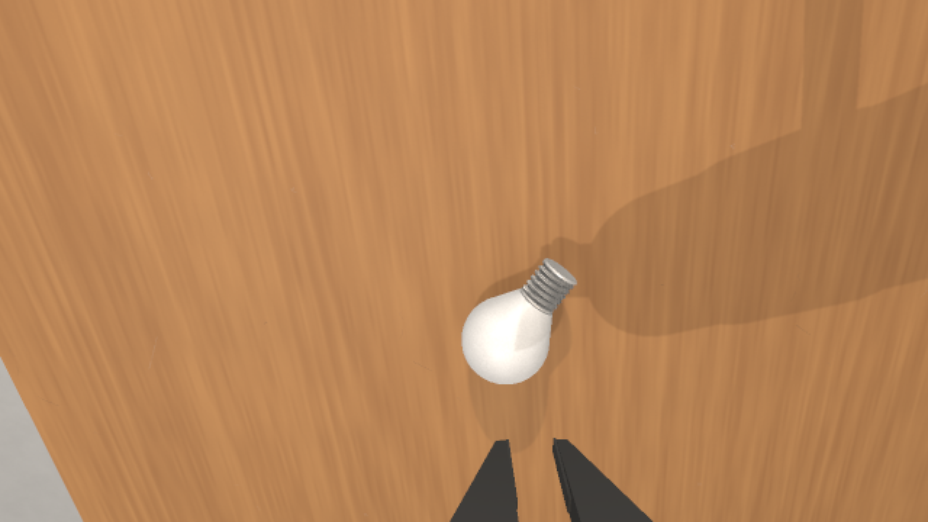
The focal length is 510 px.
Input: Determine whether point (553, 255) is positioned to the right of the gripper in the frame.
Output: Yes.
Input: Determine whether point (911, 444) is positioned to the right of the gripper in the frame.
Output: Yes.
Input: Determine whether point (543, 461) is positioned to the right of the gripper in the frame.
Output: Yes.
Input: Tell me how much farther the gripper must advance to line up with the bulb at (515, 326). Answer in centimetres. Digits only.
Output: 5.4
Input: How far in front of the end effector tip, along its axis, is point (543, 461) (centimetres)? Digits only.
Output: 8.5
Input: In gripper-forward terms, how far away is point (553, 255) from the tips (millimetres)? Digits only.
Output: 86
